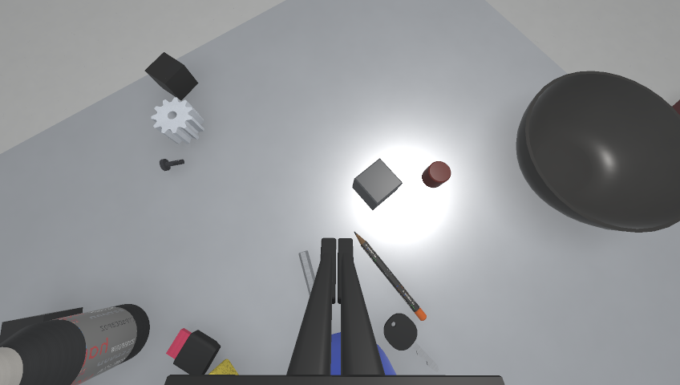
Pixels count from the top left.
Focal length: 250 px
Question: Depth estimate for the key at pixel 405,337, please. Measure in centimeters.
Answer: It's 22.0 centimeters away.

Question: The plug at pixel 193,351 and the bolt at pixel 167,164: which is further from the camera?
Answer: The bolt.

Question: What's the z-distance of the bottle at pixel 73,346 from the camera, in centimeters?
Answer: The camera is 15.8 centimeters from the bottle at pixel 73,346.

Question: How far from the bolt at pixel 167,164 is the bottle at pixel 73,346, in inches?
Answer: That's roughly 6.2 inches.

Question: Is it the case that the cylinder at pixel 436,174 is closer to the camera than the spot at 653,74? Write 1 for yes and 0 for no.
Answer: 1

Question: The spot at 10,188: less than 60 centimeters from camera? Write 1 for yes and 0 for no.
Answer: 1

